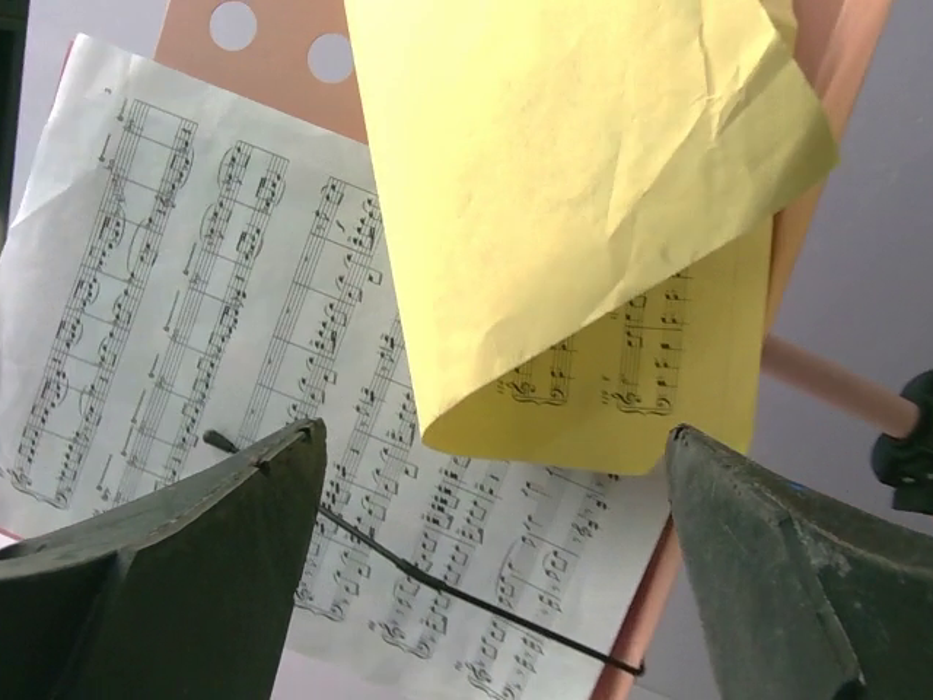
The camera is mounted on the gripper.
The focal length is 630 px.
Operator: What's the sideways correction so the jaws line up with the sheet seen at (190, 314) (inches)?
Robot: Approximately 5.0 in left.
Operator: How deep is the sheet seen at (190, 314) relative to the fingertips, in the gripper's pointing direction (inches)?
Robot: 3.8 in or so.
